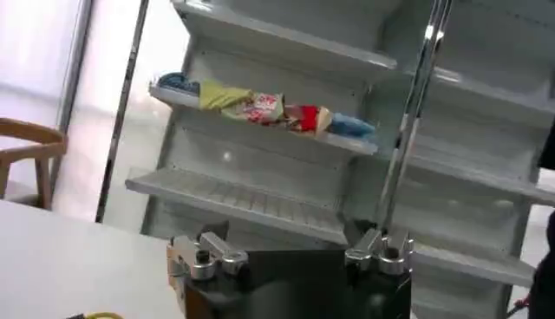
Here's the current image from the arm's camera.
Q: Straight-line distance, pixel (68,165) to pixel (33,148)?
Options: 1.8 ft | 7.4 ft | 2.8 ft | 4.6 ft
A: 1.8 ft
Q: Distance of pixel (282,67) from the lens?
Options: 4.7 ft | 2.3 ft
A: 4.7 ft
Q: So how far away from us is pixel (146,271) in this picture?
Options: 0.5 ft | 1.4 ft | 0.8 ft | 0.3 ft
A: 1.4 ft
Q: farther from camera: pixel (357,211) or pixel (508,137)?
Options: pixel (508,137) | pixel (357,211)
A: pixel (508,137)
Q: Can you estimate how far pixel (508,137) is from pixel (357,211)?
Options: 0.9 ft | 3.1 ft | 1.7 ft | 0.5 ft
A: 3.1 ft
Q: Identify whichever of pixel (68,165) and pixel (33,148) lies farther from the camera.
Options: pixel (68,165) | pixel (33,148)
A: pixel (68,165)
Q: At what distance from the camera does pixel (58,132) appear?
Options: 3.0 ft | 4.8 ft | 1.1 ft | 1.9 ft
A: 4.8 ft
